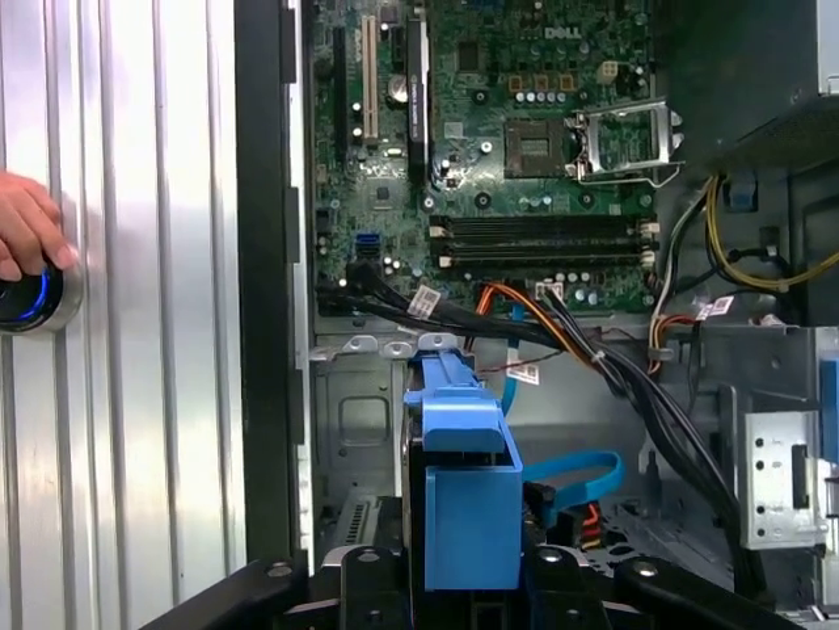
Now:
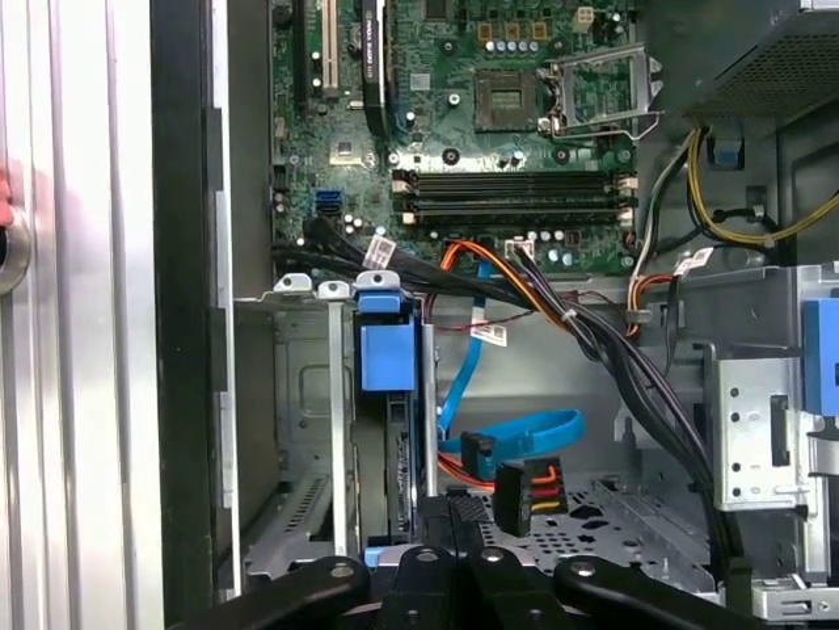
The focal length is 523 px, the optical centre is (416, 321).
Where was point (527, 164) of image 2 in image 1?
[555, 208]
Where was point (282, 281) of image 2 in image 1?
[350, 342]
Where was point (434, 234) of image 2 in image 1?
[468, 275]
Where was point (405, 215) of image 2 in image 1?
[442, 259]
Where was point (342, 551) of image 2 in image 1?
hidden
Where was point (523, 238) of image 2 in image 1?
[552, 280]
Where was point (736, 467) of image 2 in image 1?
[760, 510]
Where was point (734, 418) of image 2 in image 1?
[759, 465]
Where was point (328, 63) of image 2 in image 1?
[369, 114]
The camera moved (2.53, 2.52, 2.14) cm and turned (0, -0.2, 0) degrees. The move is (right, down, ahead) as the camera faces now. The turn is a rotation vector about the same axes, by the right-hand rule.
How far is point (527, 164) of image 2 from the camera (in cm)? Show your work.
In image 1: (555, 208)
Lens distortion: small
With the camera's turn undone = (555, 208) rotated by (0, 0.2, 0) degrees = (557, 208)
Disparity in y = 208 − 164 = 44 px
Pixels from centre = 208 − 321 = -113 px
Depth = (focal length × move down − pixels from centre × move ahead) / disparity = (523 × 2.52 − (-113) × 2.14) / 44 = (1317.96 − (-241.82)) / 44 = 1559.78 / 44 = 35.4 cm
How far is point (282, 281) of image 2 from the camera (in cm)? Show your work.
In image 1: (350, 342)
Lens distortion: small
With the camera's turn undone = (350, 342) rotated by (0, 0.2, 0) degrees = (352, 342)
Disparity in x = 352 − 282 = 70 px
Pixels from centre = 352 − 416 = -64 px
Depth = (focal length × move right − pixels from centre × move ahead) / disparity = (523 × 2.53 − (-64) × 2.14) / 70 = (1323.19 − (-136.96)) / 70 = 1460.15 / 70 = 20.9 cm
